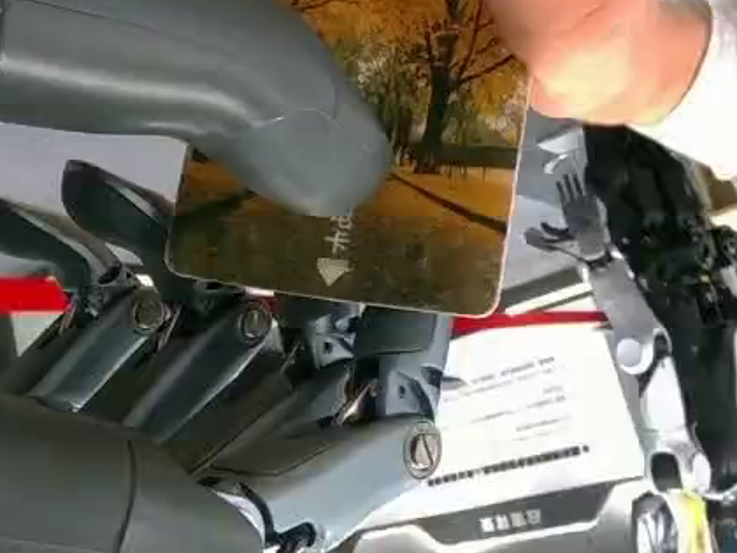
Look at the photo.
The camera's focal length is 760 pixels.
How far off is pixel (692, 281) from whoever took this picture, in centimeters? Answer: 186.8 centimeters
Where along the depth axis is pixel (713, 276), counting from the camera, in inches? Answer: 75.0 inches
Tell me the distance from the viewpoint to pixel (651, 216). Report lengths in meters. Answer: 1.907 meters
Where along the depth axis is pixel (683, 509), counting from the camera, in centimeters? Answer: 176.2 centimeters
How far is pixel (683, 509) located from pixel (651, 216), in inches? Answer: 28.0 inches
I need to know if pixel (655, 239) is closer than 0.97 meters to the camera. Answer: No
